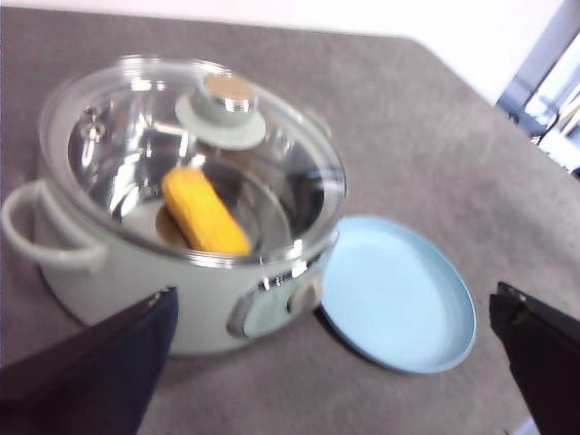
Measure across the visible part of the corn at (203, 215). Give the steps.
Physical span ≈ 4.3 cm
Edges: (181, 231), (223, 203)
Span in pixels = √((223 − 181)² + (231 − 203)²) = 50 px
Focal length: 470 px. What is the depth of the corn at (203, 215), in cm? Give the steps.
Distance from the camera = focal length × physical span / span in pixels = 470 × 4.3 / 50 = 40.4 cm
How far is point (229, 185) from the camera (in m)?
0.482
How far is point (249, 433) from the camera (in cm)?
9.9
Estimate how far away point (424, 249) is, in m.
0.592
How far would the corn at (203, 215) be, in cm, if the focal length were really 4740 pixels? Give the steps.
Distance from the camera = focal length × physical span / span in pixels = 4740 × 4.3 / 50 = 407.6 cm
